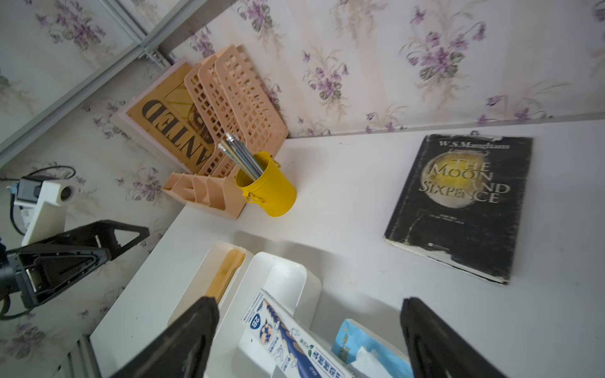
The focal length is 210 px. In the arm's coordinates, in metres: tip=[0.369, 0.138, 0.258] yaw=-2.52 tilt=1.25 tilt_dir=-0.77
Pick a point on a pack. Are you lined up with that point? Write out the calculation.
Pack: pixel (353, 340)
Spot straight below the gripper: (390, 360)
Offset right in the image: about -0.038 m
Offset up in the image: about 0.019 m
Image right, in the arm's axes = (cos(yaw), sin(yaw)) = (cos(-2.52), sin(-2.52)) = (-0.813, -0.582)
Image up, in the arm's axes = (-sin(yaw), cos(yaw)) = (0.582, -0.813)
Move = offset right * image right + offset up * image up = -0.038 * (-0.813, -0.582) + 0.019 * (0.582, -0.813) = (0.042, 0.007) m
New position = tip + move = (0.369, 0.138) + (0.042, 0.007) = (0.411, 0.145) m
Length of the move = sqrt(0.042^2 + 0.007^2) = 0.043 m
Lined up (within 0.02 m)? 0.043 >= 0.02, so no
